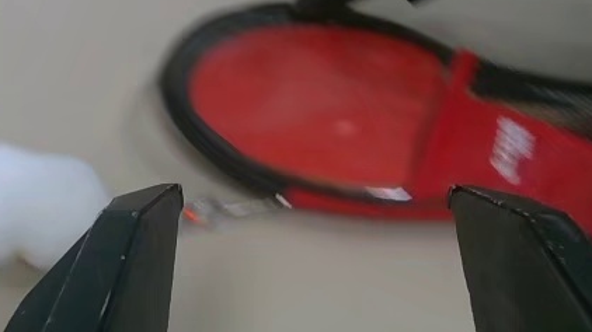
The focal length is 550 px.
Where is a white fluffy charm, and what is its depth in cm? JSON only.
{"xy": [6, 202], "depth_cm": 20.0}
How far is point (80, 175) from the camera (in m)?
0.223
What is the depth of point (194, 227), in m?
0.248
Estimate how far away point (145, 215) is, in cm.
7.7
